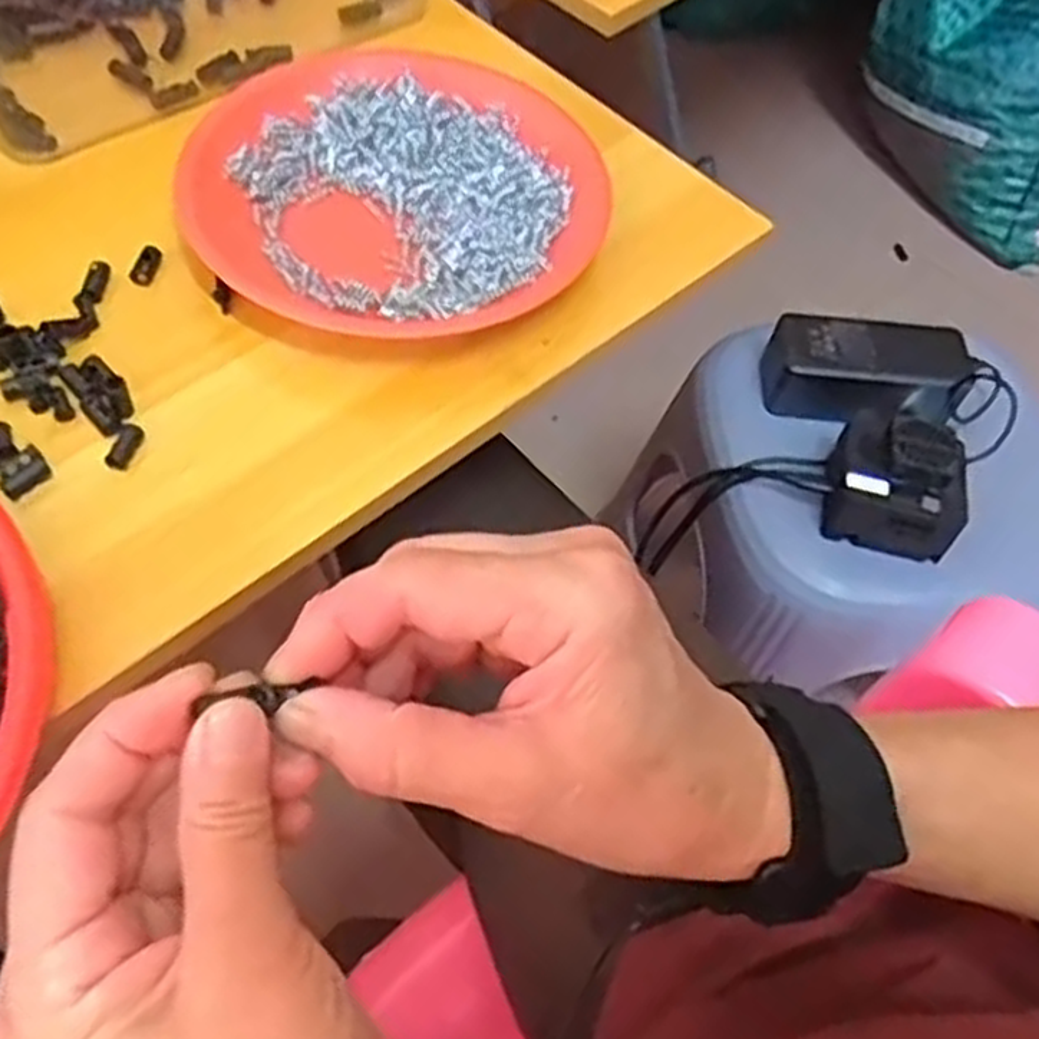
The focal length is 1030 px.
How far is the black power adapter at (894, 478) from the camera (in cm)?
65.7
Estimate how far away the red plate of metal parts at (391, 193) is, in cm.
48.5
